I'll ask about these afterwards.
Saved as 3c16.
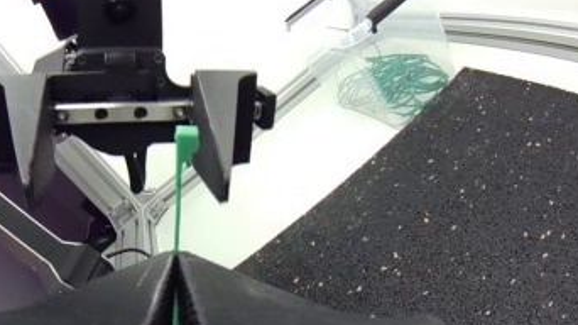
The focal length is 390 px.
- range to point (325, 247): 17.7 inches
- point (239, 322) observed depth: 2.0 inches
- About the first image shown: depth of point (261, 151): 30.3 inches
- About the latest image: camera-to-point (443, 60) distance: 21.4 inches
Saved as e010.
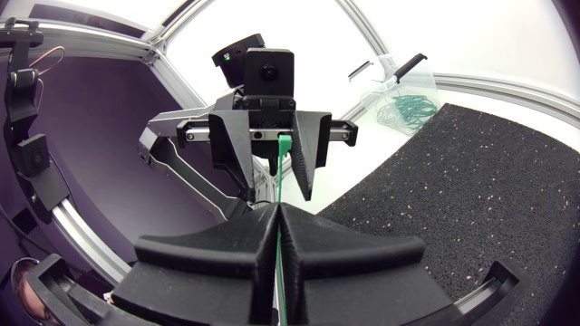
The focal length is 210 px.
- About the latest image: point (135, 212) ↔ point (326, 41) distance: 60.1 inches
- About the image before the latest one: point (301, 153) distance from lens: 26.7 inches
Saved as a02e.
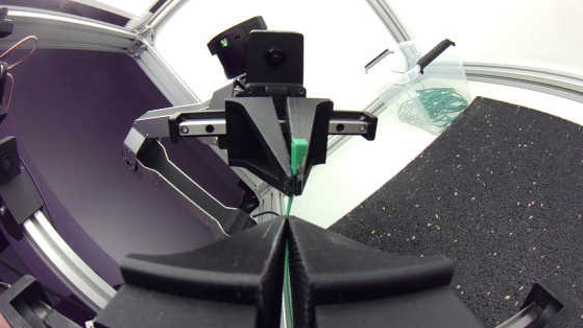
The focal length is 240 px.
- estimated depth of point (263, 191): 32.4 inches
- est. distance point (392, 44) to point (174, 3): 30.7 inches
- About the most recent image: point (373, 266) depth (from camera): 1.7 inches
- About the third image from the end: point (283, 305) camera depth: 2.3 inches
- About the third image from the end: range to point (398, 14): 19.4 inches
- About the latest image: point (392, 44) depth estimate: 28.7 inches
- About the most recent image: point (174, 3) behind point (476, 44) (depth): 6.3 inches
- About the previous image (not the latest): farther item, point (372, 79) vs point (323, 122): Point (372, 79)
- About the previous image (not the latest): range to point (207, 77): 29.0 inches
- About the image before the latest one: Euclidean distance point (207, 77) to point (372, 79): 24.3 inches
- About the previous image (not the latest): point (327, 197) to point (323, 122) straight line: 16.1 inches
